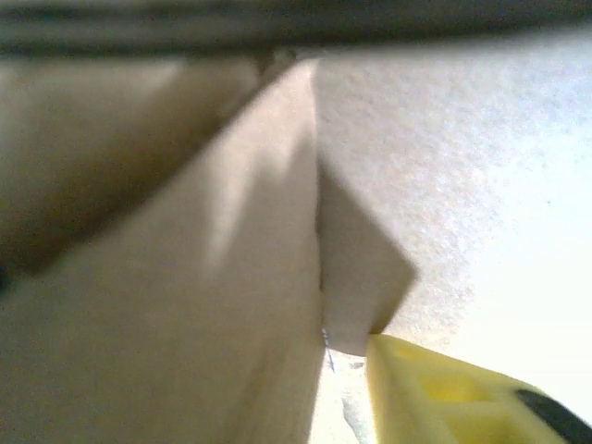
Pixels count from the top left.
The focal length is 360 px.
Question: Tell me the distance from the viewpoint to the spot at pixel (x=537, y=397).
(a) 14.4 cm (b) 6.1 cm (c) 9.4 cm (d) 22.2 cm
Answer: (b)

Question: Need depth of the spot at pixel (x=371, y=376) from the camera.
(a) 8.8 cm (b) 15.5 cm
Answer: (a)

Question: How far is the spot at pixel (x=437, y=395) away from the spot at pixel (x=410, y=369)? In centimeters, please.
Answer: 0.8 cm

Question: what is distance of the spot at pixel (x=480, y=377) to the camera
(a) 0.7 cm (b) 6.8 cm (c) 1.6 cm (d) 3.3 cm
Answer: (b)

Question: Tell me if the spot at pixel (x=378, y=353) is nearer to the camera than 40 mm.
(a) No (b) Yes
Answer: (a)

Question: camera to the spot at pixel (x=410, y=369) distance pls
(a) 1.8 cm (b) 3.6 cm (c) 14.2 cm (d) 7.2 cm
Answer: (d)

